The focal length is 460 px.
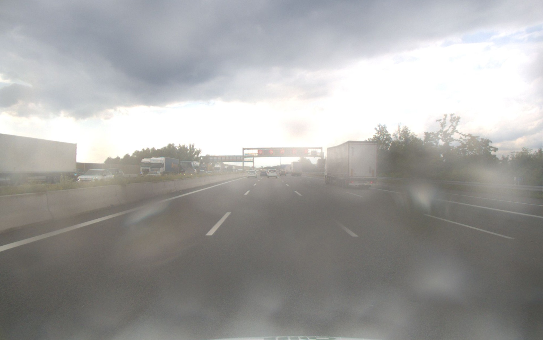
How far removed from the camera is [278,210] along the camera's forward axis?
1781cm

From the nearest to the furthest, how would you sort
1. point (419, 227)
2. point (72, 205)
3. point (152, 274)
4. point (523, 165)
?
point (152, 274)
point (419, 227)
point (72, 205)
point (523, 165)

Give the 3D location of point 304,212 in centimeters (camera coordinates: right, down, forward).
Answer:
(109, 162, 1724)

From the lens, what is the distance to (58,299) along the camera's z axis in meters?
5.50

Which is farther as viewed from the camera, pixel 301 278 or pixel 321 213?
pixel 321 213

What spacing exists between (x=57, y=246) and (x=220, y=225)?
15.3 ft

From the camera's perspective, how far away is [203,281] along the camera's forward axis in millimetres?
6422

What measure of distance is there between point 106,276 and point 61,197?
27.3 feet

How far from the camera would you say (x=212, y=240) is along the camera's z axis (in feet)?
33.4

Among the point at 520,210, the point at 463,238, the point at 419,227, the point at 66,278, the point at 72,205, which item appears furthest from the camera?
the point at 520,210

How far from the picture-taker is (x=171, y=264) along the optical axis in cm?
750

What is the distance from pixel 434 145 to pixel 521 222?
203 feet

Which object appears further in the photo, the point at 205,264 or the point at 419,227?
the point at 419,227

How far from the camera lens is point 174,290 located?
5.92 metres

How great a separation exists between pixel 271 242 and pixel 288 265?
2.53 metres

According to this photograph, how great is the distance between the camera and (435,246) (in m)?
9.61

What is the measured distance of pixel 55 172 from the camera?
140 ft

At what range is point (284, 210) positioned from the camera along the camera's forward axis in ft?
58.5

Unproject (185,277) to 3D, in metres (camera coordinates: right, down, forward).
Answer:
(-1.29, 1.51, 6.57)

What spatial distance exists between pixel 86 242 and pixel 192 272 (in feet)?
12.8

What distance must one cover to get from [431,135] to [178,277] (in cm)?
6645

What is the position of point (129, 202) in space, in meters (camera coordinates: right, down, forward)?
(-6.50, 1.49, 20.34)

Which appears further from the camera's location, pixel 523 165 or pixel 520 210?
pixel 523 165
